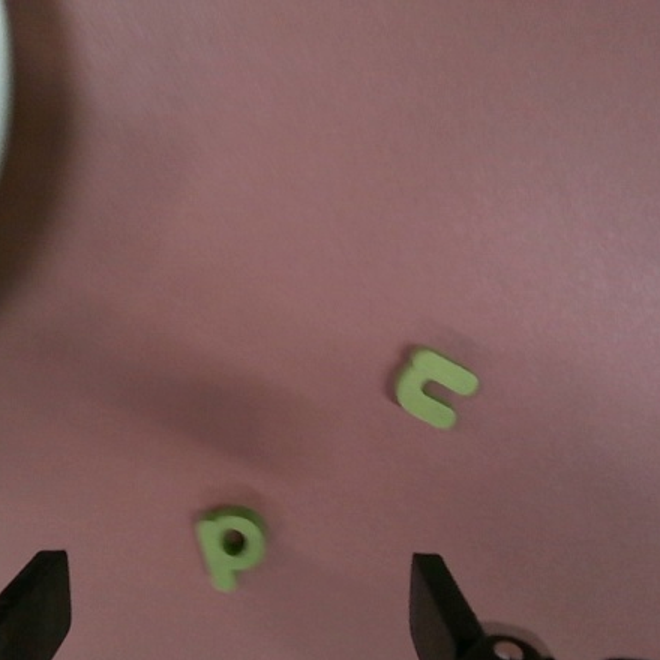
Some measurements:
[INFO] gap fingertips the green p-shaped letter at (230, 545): 6.7 centimetres.
